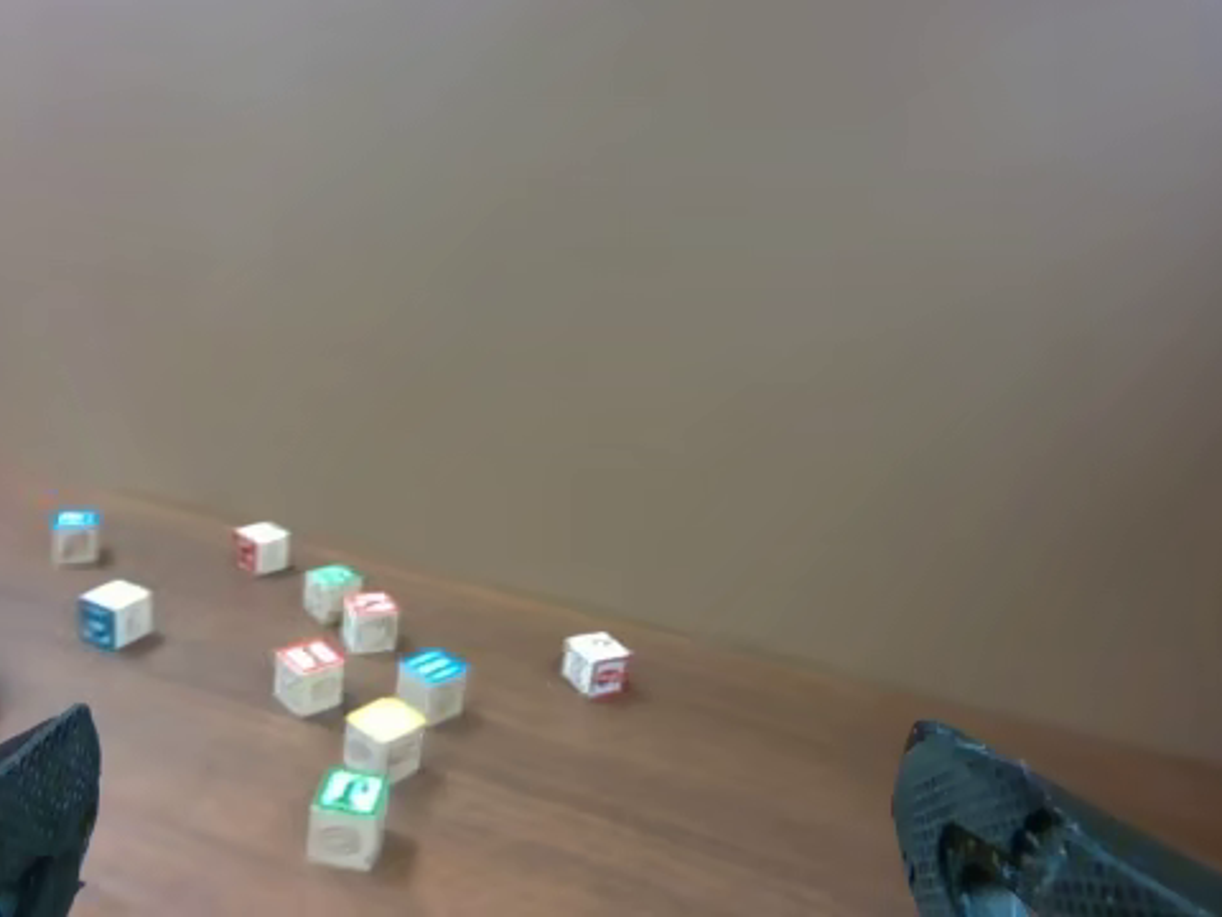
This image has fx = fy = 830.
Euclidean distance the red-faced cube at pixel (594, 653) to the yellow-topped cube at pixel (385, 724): 6.4 inches
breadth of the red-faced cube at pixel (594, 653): 1.6 inches
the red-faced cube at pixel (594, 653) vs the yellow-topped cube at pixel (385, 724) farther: the red-faced cube
